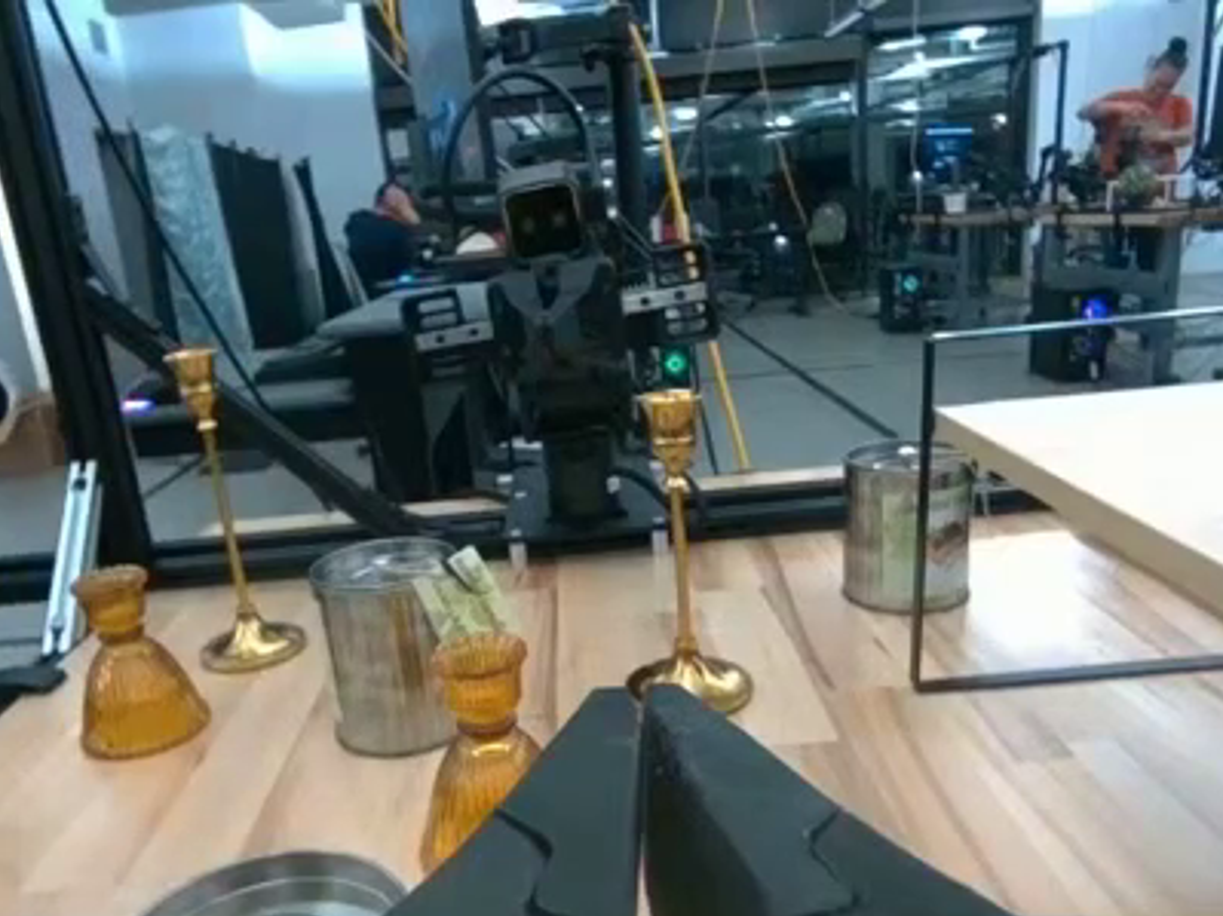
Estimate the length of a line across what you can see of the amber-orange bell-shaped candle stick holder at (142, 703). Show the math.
Real size ≈ 9.8 cm
Edges: (137, 569), (148, 753)
Size in pixels = √((148 − 137)² + (753 − 569)²) = 184 px
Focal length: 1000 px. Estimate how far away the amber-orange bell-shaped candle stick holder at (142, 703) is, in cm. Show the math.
Depth = focal length × real size ÷ size in pixels = 1000 × 9.8 ÷ 184 = 53.3 cm
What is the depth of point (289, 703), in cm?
57.1
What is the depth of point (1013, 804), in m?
0.412
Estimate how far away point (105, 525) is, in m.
0.759
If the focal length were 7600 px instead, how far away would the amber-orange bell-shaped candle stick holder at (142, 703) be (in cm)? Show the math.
Depth = focal length × real size ÷ size in pixels = 7600 × 9.8 ÷ 184 = 404.8 cm
